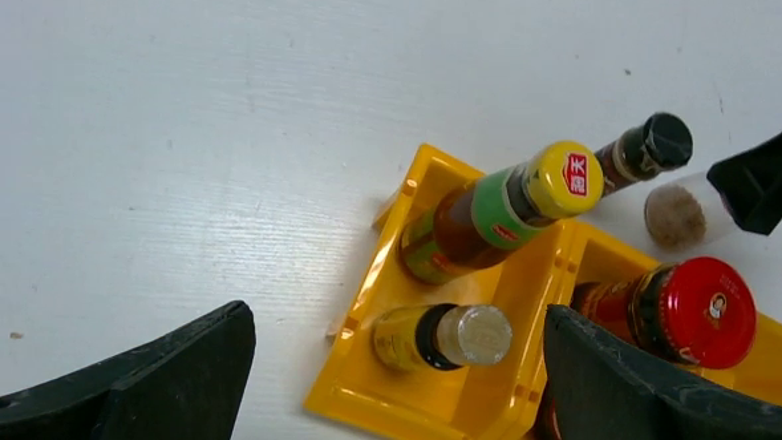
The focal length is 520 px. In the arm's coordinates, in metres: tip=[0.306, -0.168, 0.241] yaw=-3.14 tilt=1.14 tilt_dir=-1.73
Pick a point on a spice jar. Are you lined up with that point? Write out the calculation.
Spice jar: pixel (656, 142)
Going straight down, the gripper lands at: (302, 351)
Gap right in the image ~ 0.215 m
Gap up in the image ~ 0.138 m
Image right, in the arm's axes = (cos(yaw), sin(yaw)) = (cos(-3.14), sin(-3.14)) = (-1.000, -0.002)
Image up, in the arm's axes = (-sin(yaw), cos(yaw)) = (0.002, -1.000)
Move = gap right * image right + gap up * image up = 0.215 * (-1.000, -0.002) + 0.138 * (0.002, -1.000) = (-0.215, -0.138) m
Target = tip + move = (0.306, -0.168) + (-0.215, -0.138) = (0.091, -0.306) m
Length of the move = sqrt((-0.215)**2 + (-0.138)**2) = 0.255 m
Lined up (within 0.02 m)? 0.255 >= 0.02, so no
